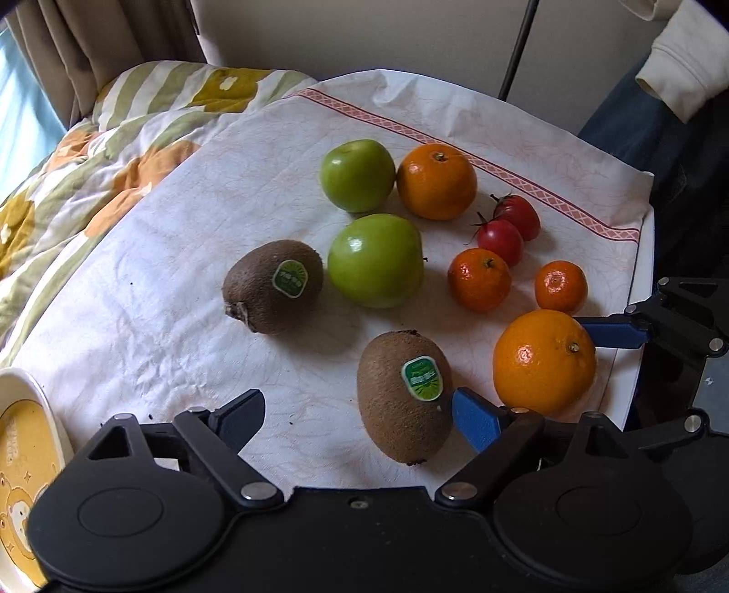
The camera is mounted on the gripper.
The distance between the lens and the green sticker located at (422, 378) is 13.9 centimetres.
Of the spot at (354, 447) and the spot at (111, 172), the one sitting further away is the spot at (111, 172).
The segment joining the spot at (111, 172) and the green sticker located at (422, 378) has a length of 77.0 centimetres.
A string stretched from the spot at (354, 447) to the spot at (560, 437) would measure 11.6 centimetres.
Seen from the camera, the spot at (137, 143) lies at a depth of 57.5 centimetres.
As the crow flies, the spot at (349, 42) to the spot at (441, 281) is 87.7 centimetres.
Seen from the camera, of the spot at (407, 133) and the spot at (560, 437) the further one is the spot at (407, 133).
